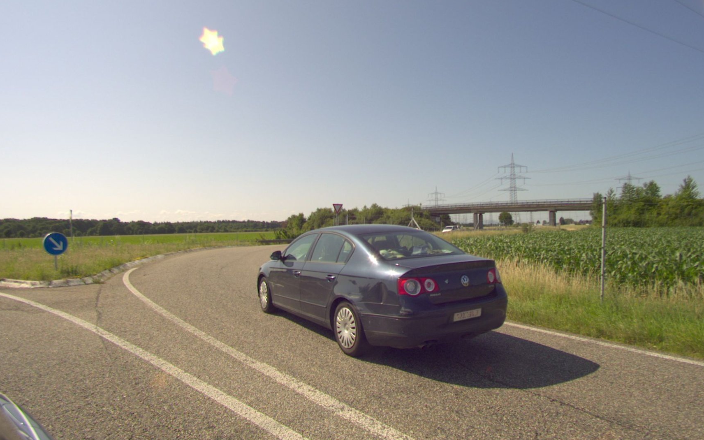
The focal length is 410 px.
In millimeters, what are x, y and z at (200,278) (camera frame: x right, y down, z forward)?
(-4298, 1612, 11615)

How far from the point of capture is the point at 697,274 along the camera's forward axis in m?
9.44

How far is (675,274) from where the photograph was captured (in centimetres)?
1074

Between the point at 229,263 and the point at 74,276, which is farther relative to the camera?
the point at 229,263

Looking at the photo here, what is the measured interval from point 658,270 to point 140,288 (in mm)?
12868

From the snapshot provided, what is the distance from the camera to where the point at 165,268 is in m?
14.6

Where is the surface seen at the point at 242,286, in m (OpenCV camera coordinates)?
(-2.65, 1.57, 9.89)

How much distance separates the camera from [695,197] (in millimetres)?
79235

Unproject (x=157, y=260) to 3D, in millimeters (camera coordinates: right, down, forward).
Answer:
(-8613, 1728, 18215)

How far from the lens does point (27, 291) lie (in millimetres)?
9396

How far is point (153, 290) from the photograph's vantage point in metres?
9.45

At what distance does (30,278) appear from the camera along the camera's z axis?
33.8 feet

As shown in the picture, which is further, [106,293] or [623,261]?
[623,261]

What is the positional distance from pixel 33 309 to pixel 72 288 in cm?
257

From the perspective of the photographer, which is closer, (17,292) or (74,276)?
(17,292)

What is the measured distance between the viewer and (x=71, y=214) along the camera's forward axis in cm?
2444

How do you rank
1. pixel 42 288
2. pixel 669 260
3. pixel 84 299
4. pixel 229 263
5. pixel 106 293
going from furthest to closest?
pixel 229 263 → pixel 669 260 → pixel 42 288 → pixel 106 293 → pixel 84 299

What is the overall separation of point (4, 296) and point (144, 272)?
184 inches

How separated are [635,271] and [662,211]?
86.1 metres

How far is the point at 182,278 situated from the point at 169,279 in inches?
13.7

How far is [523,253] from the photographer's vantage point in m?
4.39

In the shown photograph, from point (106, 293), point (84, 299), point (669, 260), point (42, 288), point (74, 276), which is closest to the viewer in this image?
point (84, 299)

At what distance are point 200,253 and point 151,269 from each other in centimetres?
889
